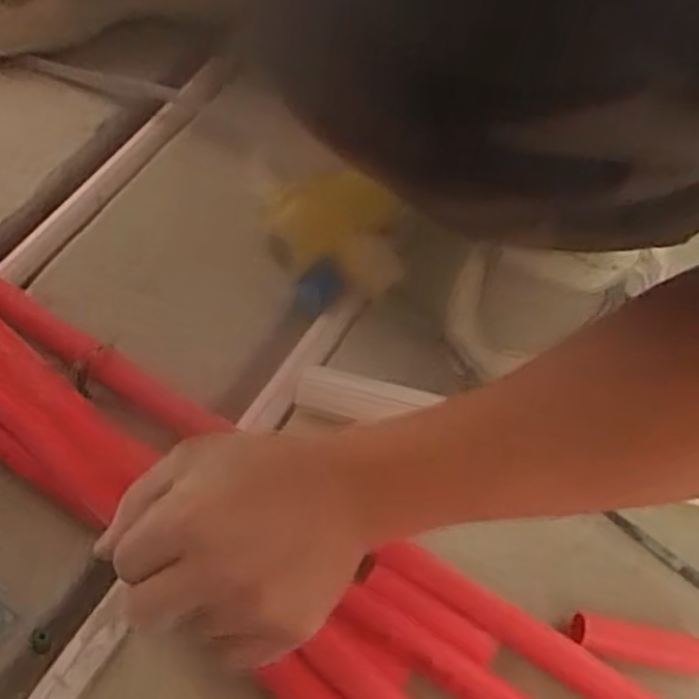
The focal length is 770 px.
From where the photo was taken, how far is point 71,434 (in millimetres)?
379

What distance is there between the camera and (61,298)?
18.60 inches

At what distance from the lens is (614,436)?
1.097ft

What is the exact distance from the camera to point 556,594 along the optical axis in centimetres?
43.9

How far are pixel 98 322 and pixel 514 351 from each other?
249mm

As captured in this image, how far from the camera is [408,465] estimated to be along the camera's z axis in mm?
354

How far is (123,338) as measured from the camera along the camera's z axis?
463 mm

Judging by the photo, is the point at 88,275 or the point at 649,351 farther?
the point at 88,275

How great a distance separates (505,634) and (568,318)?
0.602 feet

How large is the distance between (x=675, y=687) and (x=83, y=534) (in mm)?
317

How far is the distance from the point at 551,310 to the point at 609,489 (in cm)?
16.6

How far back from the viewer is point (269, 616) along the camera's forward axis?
12.12 inches

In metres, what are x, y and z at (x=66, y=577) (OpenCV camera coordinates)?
(-0.152, 0.123, 0.385)

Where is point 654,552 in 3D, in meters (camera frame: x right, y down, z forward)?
(0.162, 0.112, 0.440)

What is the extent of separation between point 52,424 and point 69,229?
0.179 m

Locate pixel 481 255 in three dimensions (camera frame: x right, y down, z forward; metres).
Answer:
(0.075, -0.054, 0.490)

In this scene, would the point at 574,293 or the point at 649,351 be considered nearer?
the point at 649,351

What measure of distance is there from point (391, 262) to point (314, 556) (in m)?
0.228

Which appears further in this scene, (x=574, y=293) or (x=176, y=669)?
(x=574, y=293)

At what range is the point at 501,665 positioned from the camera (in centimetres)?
38.6

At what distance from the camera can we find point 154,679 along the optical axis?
0.368 meters
